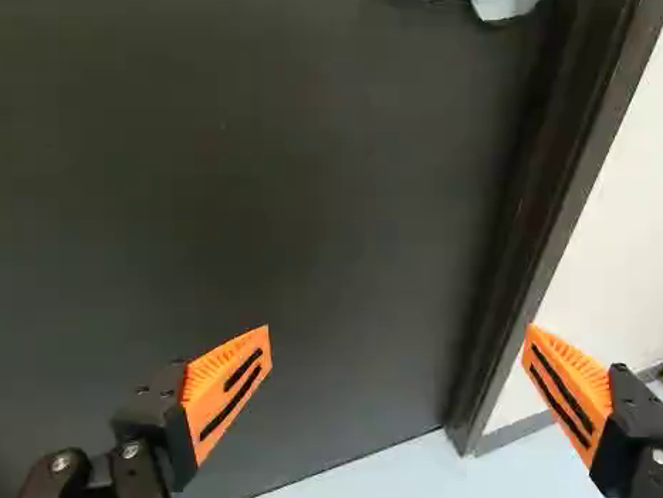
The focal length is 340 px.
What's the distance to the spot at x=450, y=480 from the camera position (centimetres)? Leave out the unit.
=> 78.7
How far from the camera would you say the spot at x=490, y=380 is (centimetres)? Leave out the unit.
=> 62.2
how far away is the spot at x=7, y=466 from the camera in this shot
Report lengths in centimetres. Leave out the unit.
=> 58.0
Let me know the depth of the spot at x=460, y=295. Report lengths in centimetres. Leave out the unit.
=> 56.1
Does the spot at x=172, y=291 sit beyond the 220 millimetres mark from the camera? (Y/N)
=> Y
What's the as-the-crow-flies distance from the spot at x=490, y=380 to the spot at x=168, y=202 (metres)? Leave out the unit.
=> 0.618
